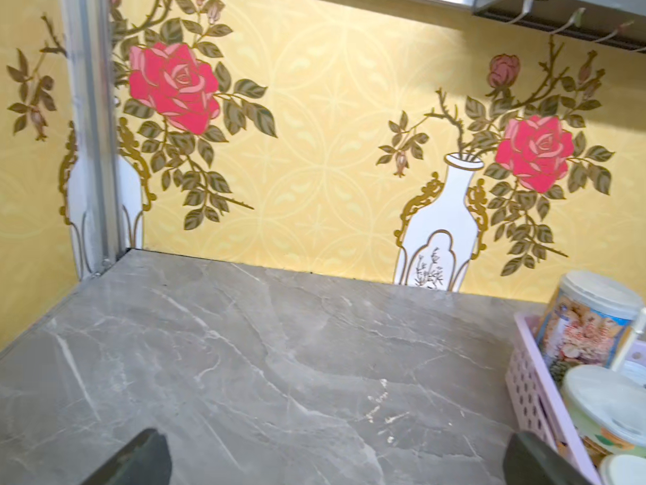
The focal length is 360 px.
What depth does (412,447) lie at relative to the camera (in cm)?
31.5

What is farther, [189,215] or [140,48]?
[189,215]

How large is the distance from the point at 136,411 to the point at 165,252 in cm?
32.9

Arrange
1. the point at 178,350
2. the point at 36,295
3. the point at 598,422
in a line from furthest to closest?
the point at 36,295
the point at 178,350
the point at 598,422

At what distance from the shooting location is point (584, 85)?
1.717 feet

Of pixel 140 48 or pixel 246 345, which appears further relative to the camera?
pixel 140 48

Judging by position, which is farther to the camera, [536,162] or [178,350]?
[536,162]

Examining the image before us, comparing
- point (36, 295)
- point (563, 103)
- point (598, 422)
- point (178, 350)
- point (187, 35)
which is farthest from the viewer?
point (563, 103)

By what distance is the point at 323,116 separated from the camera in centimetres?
53.1

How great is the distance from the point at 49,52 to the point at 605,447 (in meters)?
0.661

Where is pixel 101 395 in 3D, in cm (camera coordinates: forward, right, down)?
(32.0, -19.8, 12.8)

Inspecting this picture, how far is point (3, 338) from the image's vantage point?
1.321 feet

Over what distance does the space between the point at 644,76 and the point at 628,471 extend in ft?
1.798

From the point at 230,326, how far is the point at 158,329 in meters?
0.080

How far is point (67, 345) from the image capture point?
367 mm

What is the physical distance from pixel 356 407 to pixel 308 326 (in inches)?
4.99

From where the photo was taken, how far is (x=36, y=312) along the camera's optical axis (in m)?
0.449

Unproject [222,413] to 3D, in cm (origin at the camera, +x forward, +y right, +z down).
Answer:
(32.1, -9.1, 14.5)

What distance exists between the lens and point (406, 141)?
1.793 feet

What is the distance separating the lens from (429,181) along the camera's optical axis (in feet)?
1.867

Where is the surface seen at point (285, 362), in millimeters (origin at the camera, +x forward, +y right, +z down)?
(391, -41, 123)

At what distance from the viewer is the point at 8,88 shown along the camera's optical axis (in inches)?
14.91

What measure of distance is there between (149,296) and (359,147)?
35.5cm
